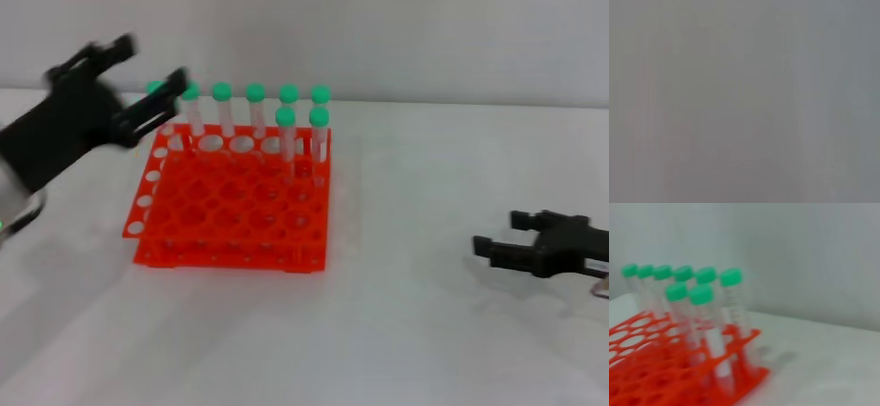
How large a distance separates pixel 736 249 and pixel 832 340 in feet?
0.642

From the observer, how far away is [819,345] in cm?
45.1

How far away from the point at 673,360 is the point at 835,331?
0.203m

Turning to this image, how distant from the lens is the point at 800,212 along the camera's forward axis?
1.534 ft

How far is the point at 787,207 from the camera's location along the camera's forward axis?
1.564 ft

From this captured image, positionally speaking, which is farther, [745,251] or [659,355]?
[745,251]

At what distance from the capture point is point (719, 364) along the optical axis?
0.355 metres

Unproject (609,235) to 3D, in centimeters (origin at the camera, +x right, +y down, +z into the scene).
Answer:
(-26.3, -13.5, 76.4)

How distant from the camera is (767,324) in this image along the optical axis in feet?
1.738

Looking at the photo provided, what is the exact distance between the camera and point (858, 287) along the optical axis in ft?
1.514

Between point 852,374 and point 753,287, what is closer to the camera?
point 852,374

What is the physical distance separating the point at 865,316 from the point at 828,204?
0.139 metres

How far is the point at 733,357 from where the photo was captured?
39.0 centimetres

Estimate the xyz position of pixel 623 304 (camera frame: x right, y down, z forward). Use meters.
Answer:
(-0.235, -0.001, 0.752)

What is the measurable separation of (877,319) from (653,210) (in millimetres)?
391

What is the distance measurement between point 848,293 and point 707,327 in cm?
20.3

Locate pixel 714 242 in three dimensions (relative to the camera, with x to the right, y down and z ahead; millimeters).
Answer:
(-44, -92, 584)

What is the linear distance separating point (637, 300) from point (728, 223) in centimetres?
16.5

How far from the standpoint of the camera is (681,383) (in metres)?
0.333

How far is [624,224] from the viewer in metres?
0.716

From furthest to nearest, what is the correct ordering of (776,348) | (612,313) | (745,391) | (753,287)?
(612,313) > (753,287) > (776,348) > (745,391)

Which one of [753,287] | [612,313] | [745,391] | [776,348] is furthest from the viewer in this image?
[612,313]

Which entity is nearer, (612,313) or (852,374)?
(852,374)
